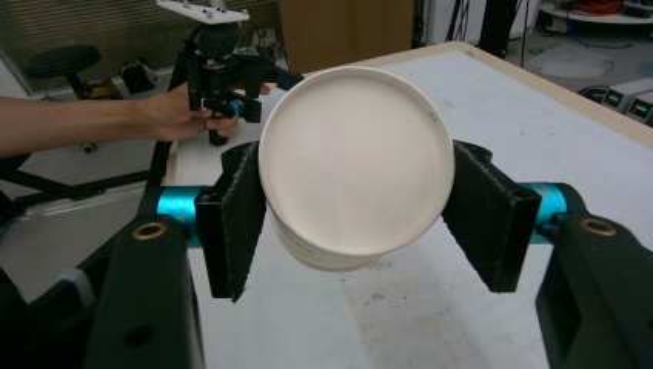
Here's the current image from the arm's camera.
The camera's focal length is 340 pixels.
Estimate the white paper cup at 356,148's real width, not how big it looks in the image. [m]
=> My estimate is 0.055m.
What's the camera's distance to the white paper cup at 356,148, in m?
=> Around 0.097m.
